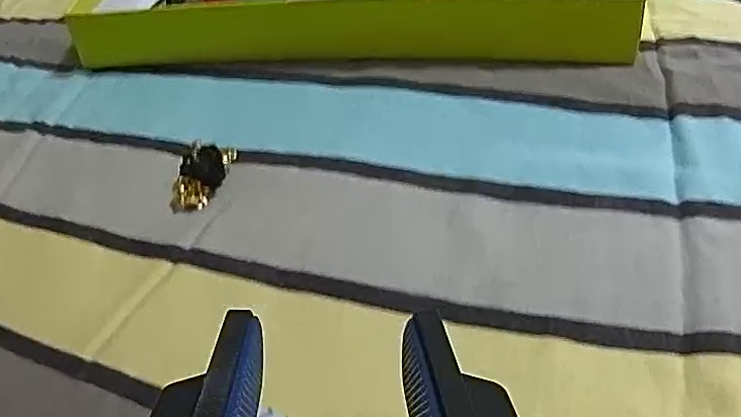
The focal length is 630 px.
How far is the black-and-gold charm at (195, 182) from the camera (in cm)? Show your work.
Actual span: about 2.8 cm
Edge pixels: (180, 211), (215, 146)
Apparent span = sqrt((215 - 180)^2 + (211 - 146)^2) = 74 px
Depth = focal length * actual span / apparent span = 630 * 2.8 / 74 = 23.8 cm
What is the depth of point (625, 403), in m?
0.147
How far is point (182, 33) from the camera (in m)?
0.286
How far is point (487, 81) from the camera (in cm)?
25.5
